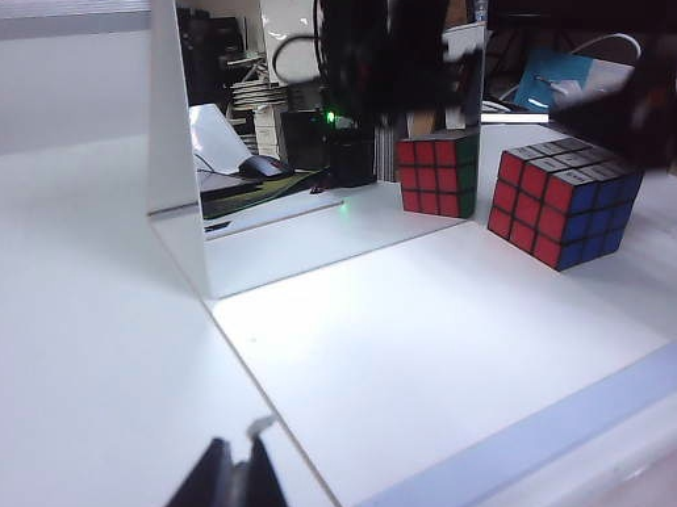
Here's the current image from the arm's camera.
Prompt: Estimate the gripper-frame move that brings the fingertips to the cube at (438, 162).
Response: Right 9.6 cm, down 7.5 cm, forward 29.1 cm

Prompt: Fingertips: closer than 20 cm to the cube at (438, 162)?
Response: Nope

